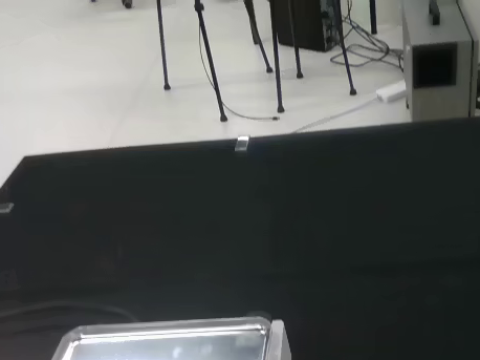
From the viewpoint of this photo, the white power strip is 248 cm away.
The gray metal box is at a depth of 200 cm.
